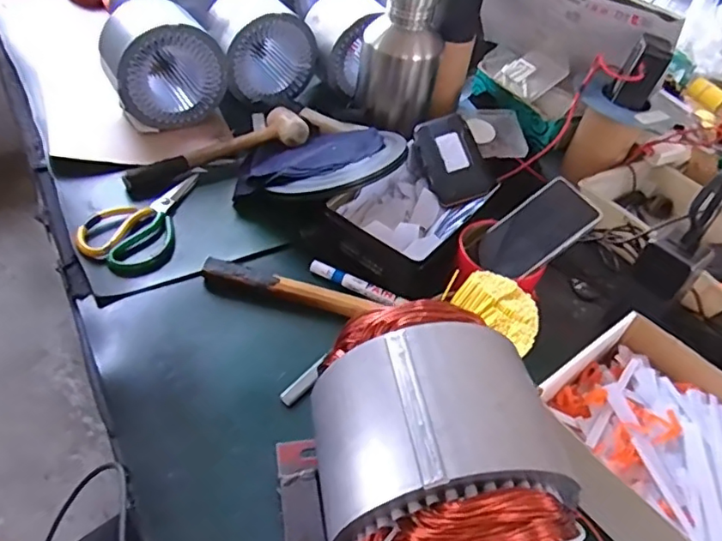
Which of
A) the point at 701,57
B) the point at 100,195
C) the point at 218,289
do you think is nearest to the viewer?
the point at 218,289

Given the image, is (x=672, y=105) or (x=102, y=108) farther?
(x=102, y=108)

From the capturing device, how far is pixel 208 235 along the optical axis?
69.7 centimetres

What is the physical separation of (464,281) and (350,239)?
0.524ft

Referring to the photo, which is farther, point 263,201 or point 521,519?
point 263,201

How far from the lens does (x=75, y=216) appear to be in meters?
0.670

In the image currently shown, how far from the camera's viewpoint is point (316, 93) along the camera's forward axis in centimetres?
101.6

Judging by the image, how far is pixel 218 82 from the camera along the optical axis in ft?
2.717

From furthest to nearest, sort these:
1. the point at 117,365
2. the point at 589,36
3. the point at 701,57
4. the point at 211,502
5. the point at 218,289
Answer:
the point at 701,57 → the point at 589,36 → the point at 218,289 → the point at 117,365 → the point at 211,502

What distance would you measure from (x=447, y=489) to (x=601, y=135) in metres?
0.701

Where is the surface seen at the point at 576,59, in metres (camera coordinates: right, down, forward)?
(0.344, -0.338, 0.898)

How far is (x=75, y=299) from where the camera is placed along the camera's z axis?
59.0 cm

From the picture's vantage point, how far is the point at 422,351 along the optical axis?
0.356 meters

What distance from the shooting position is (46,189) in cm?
71.0

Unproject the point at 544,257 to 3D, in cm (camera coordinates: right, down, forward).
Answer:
(20.6, -1.5, 64.0)

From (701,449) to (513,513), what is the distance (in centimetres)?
30.5

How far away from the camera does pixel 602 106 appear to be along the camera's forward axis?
78.4 centimetres

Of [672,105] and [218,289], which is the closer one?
[218,289]

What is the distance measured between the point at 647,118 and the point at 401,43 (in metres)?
0.366

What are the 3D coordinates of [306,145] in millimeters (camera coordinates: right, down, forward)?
(-79, -180, 803)

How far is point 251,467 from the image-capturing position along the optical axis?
1.615ft

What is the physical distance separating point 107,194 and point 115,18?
26.0cm

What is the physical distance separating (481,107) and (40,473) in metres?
1.184
